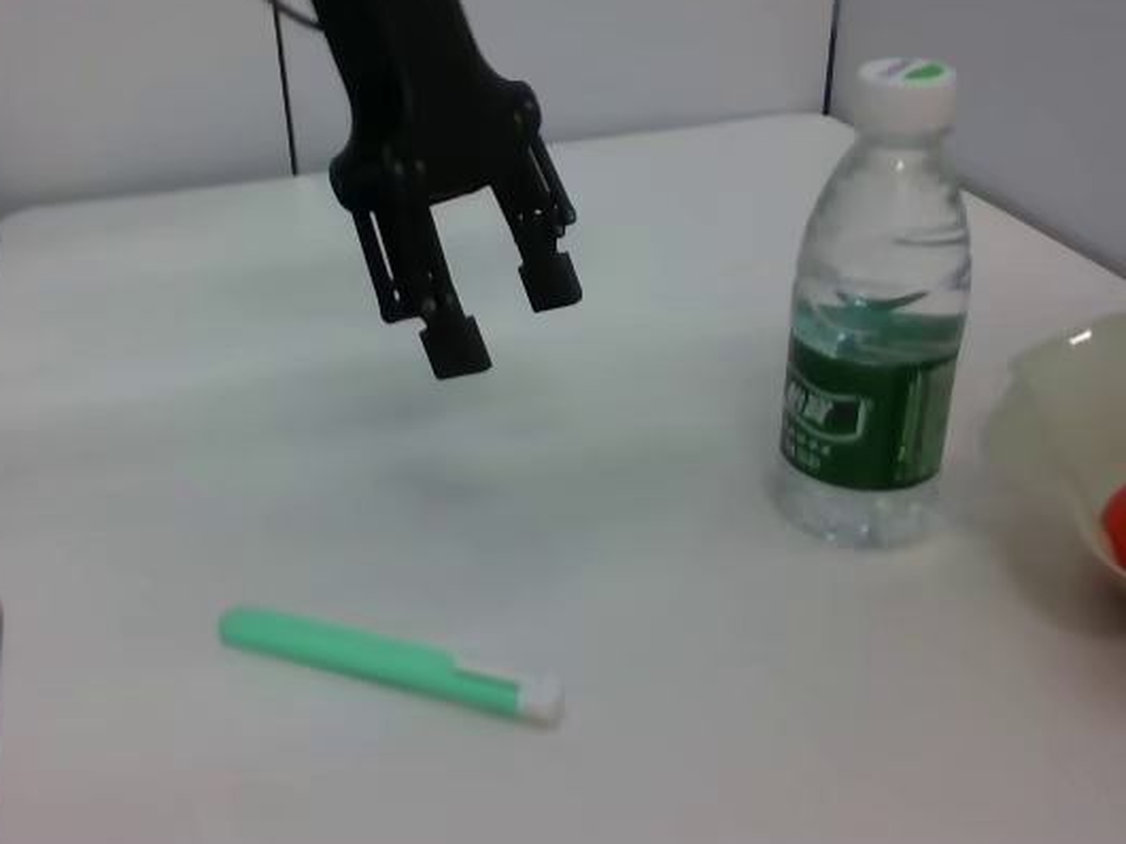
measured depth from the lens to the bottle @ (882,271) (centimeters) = 44.0
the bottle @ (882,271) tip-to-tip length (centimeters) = 18.0
